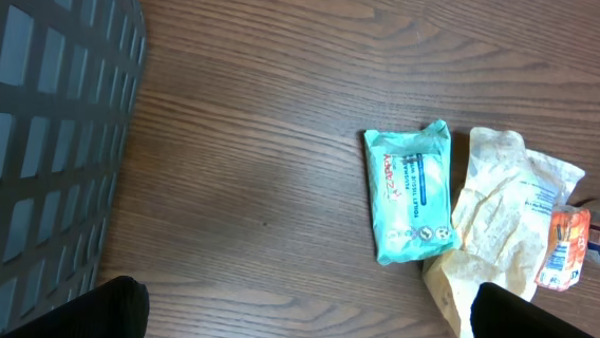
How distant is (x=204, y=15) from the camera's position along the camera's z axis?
306 millimetres

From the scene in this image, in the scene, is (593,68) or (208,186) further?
(593,68)

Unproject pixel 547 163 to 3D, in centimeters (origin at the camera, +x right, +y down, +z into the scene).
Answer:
(24.3, -0.6, 32.8)

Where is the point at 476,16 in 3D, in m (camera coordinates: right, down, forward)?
(0.171, -0.147, 0.327)

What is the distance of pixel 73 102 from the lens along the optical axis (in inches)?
7.09

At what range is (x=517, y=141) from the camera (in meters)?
0.30

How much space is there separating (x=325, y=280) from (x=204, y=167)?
0.16 meters

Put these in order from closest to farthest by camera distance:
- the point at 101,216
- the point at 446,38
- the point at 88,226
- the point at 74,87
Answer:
the point at 74,87 < the point at 88,226 < the point at 101,216 < the point at 446,38

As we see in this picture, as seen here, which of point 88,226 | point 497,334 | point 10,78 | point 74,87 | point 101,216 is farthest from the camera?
point 101,216

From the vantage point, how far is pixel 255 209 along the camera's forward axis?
12.65 inches

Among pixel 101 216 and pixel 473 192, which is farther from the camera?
pixel 473 192

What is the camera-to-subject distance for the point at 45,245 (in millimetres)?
181

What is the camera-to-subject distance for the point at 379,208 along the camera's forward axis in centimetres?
31.4

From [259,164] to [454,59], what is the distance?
0.21m

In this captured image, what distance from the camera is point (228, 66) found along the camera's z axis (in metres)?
0.31

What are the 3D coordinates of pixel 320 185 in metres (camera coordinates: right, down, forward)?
(0.020, 0.016, 0.325)

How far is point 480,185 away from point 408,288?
12.5cm

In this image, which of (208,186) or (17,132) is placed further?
(208,186)

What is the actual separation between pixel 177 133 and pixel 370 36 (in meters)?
0.20

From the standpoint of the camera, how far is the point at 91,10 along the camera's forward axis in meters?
0.18

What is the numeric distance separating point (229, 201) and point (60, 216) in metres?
0.14

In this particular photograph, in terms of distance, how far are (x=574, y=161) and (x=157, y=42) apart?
424mm

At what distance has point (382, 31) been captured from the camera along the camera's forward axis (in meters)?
0.32
